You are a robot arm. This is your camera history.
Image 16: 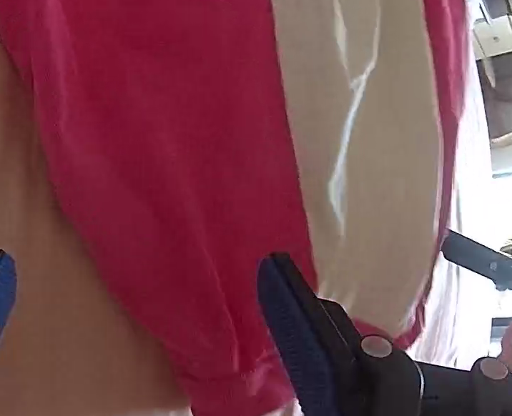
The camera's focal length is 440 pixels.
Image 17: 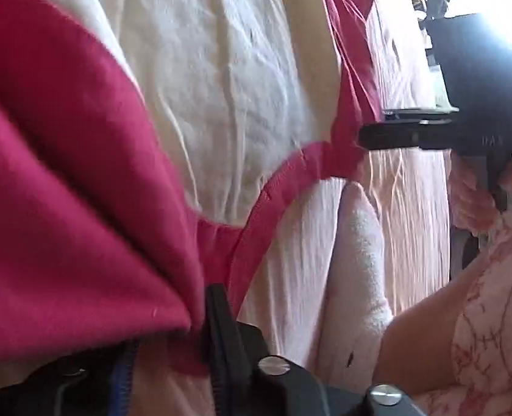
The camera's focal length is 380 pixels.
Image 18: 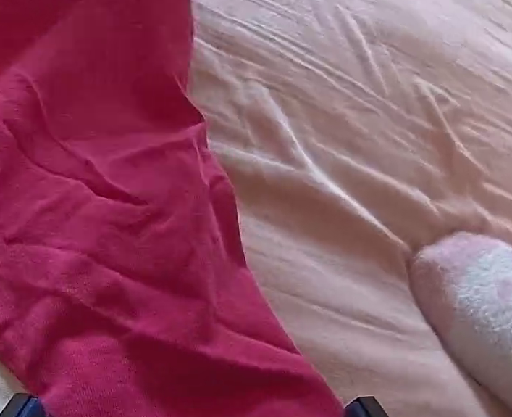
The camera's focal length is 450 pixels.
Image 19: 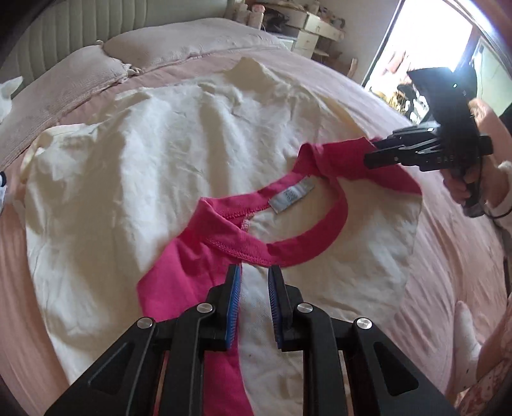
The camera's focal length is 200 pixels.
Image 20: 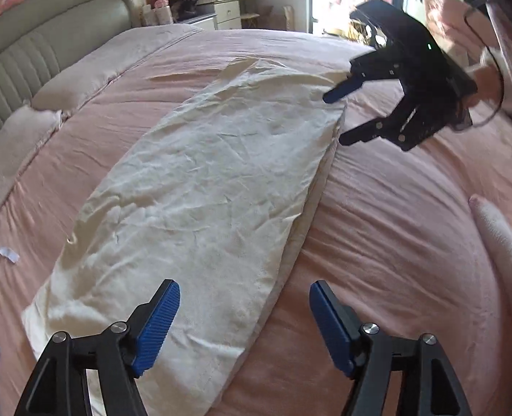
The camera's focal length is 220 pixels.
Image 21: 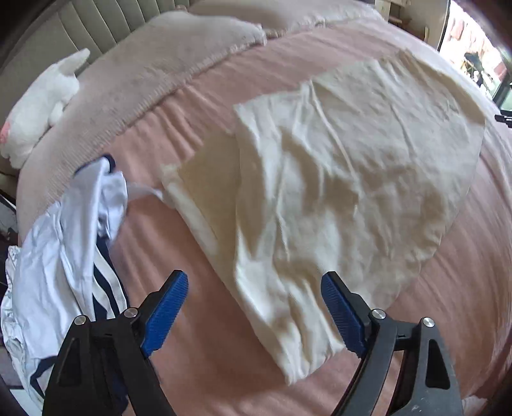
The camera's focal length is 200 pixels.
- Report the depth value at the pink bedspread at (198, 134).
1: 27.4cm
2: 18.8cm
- 2
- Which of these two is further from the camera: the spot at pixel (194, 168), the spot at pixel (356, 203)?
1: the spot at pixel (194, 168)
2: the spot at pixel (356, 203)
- 1
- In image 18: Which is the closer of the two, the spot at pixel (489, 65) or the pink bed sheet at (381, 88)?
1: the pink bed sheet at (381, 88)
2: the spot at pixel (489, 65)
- 1
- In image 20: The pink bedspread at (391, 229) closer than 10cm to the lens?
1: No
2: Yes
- 1
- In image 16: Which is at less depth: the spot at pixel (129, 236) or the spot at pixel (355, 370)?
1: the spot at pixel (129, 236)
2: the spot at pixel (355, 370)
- 2
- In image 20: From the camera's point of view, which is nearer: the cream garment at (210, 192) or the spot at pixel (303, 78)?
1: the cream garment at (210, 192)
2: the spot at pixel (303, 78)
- 1
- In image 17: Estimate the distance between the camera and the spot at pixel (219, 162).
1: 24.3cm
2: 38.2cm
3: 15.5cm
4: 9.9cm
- 3
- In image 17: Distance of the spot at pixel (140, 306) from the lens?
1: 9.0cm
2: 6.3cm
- 1
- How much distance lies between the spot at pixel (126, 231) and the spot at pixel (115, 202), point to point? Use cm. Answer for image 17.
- 0.8cm.
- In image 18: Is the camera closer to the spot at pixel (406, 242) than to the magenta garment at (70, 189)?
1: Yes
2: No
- 2
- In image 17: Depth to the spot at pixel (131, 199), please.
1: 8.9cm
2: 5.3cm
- 1
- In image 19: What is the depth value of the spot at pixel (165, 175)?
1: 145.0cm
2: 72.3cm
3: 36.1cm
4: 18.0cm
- 4
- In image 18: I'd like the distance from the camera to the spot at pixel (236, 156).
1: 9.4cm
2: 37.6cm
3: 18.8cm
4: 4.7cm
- 3
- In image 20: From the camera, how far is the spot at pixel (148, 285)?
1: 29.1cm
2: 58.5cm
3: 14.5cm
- 3
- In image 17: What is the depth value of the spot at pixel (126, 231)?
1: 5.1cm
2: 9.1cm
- 2
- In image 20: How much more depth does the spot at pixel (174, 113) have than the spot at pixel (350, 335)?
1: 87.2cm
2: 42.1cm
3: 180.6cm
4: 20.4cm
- 4
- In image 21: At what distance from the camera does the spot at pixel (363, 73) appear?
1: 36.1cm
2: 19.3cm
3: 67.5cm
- 2
